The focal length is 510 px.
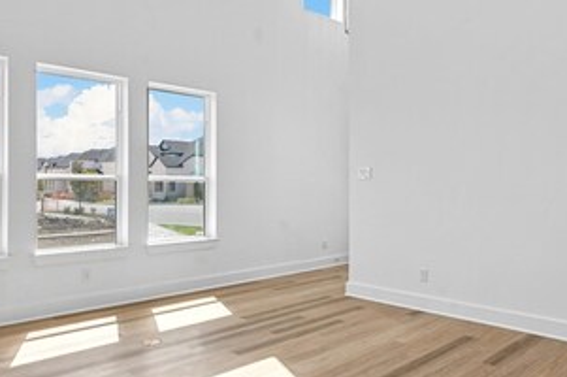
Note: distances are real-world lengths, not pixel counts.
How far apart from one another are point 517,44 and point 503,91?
383 mm

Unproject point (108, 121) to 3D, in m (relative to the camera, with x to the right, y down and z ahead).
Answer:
(-1.72, -0.67, 5.16)

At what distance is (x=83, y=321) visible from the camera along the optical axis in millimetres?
4423

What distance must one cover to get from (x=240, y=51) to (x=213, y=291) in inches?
112

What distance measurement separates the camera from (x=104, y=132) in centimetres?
513

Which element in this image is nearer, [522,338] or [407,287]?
[522,338]

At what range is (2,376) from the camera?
10.5ft

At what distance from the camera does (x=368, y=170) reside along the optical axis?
16.8 feet

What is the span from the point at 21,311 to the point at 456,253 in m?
3.78

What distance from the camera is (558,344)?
359 centimetres

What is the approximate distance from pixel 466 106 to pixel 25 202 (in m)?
3.91

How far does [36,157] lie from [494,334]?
412 centimetres

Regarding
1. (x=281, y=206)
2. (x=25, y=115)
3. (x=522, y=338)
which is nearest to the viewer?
(x=522, y=338)

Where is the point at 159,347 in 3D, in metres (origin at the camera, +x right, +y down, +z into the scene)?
(-0.88, 1.14, 3.69)

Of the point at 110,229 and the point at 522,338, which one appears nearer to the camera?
the point at 522,338

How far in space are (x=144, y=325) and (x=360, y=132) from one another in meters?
2.75

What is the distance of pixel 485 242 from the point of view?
13.8 ft

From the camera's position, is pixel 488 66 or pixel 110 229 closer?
pixel 488 66

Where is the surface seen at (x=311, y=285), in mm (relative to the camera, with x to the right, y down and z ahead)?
(348, 1121, 5837)

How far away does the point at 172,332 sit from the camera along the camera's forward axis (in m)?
4.06

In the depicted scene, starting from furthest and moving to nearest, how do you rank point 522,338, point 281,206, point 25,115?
point 281,206 → point 25,115 → point 522,338

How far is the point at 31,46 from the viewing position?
453cm

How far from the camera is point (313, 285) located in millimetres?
5836
